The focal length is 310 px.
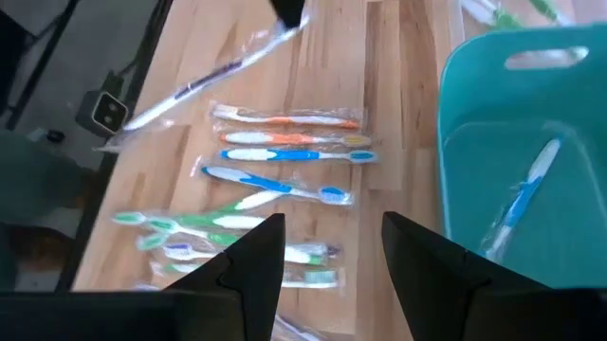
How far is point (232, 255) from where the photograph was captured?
0.240ft

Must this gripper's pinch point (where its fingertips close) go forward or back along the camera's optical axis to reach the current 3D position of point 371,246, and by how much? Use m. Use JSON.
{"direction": "forward", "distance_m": 0.195}

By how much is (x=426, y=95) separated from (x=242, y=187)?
0.772 feet

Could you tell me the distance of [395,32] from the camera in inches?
15.87

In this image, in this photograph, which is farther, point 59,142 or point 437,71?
point 59,142

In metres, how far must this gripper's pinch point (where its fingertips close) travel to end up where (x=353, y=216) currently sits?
0.21

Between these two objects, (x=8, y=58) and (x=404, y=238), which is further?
(x=8, y=58)

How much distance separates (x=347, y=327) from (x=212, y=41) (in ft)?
1.35

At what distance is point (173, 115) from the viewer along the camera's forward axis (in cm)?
40.5

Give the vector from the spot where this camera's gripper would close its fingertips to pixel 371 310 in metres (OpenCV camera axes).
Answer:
(0.046, 0.109, 0.173)

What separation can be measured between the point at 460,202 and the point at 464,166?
0.130ft

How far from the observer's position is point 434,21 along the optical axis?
1.309 feet

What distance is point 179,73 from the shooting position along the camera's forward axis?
1.420 ft

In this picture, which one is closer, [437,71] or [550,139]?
[550,139]

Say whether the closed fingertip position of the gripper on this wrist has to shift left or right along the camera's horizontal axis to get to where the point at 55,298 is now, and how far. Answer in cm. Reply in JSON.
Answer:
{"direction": "left", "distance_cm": 4.0}

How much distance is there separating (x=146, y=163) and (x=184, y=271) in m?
0.15

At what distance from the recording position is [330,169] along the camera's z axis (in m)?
0.34

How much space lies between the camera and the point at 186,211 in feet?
1.13

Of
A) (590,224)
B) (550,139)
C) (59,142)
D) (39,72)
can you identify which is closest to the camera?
(590,224)

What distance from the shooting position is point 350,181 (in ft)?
1.09

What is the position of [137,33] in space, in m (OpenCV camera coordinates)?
(-0.264, -0.211, 0.471)

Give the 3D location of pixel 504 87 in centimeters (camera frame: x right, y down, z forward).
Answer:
(18.1, -7.8, 28.6)

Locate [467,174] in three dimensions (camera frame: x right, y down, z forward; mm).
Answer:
(160, 4, 315)

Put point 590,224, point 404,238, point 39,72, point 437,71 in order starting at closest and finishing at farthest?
point 404,238, point 590,224, point 437,71, point 39,72

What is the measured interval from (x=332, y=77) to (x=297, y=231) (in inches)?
7.80

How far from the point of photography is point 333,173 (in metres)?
0.34

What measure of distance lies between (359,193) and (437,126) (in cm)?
10.7
